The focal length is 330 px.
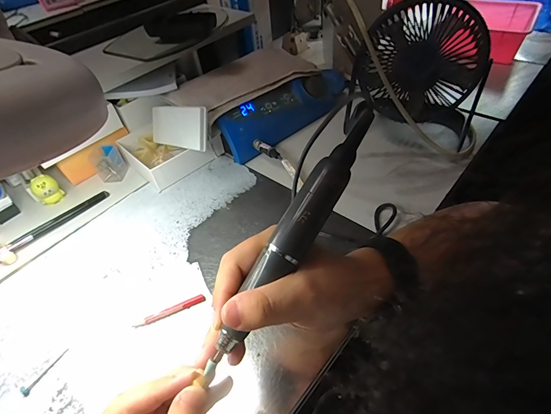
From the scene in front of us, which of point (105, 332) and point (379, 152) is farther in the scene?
point (379, 152)

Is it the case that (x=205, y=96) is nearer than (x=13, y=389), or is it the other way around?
(x=13, y=389)

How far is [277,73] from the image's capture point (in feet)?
1.785

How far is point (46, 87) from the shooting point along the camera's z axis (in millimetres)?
162

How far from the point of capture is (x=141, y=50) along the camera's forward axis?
0.538 m

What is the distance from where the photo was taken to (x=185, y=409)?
195mm

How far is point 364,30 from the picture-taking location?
1.483ft

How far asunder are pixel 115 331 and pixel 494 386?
0.386m

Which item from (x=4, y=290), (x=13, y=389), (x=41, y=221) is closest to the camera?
(x=13, y=389)

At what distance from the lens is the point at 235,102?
19.60 inches

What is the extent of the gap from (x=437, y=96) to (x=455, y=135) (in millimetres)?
70

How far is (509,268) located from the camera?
32.8 cm

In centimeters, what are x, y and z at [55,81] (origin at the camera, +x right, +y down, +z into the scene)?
(-11.4, -6.5, 16.9)

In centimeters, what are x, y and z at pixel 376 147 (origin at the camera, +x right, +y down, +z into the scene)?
(16.0, -9.4, 51.8)

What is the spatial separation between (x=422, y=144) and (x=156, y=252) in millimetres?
415

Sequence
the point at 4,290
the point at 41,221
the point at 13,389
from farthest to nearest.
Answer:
the point at 41,221, the point at 4,290, the point at 13,389

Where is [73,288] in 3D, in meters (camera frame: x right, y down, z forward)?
(-0.242, 0.098, 0.389)

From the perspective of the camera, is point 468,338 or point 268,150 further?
point 268,150

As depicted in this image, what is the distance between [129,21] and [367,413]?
2.038 feet

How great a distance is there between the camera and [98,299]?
373 mm

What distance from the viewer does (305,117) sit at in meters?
0.569

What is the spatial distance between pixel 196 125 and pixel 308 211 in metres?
0.291

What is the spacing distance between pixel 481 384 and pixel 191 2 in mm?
820
